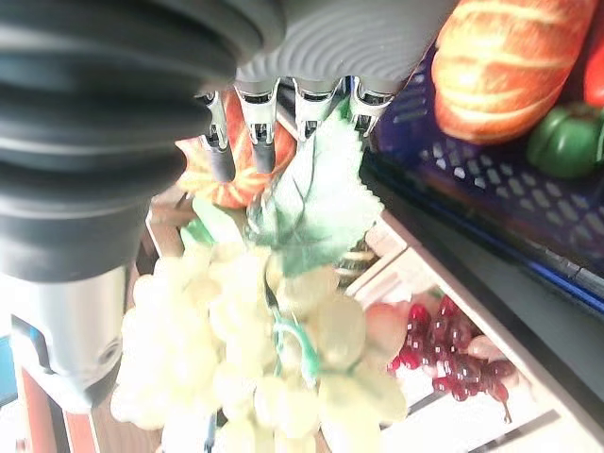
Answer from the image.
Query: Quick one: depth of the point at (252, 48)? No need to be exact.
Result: 59 mm
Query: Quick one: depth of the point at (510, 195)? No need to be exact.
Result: 357 mm
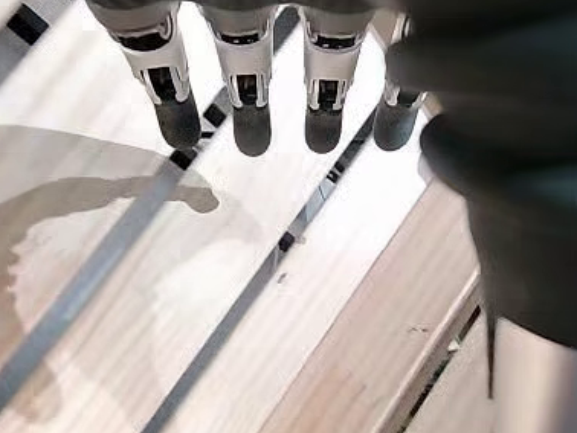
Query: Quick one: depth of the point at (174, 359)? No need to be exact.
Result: 224 mm
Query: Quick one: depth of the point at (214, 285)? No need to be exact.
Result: 226 mm
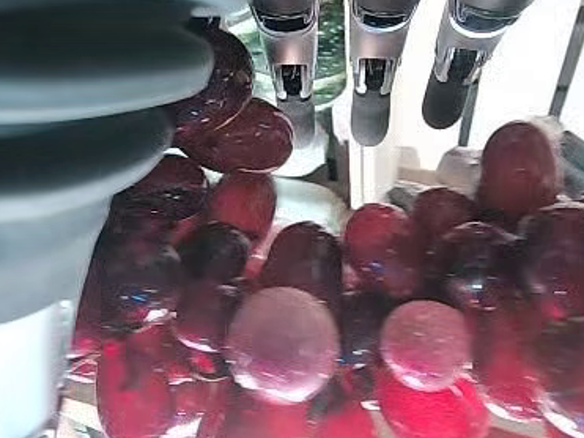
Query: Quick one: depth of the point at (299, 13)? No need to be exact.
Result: 111 mm
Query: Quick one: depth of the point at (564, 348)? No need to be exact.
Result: 73 mm
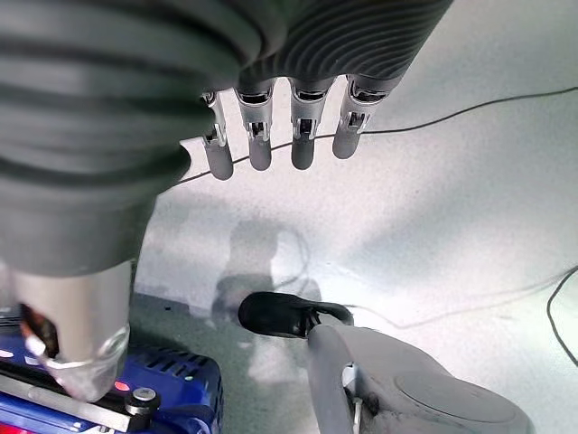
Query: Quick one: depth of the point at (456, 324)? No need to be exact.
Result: 533 mm
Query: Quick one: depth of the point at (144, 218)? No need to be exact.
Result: 61 mm
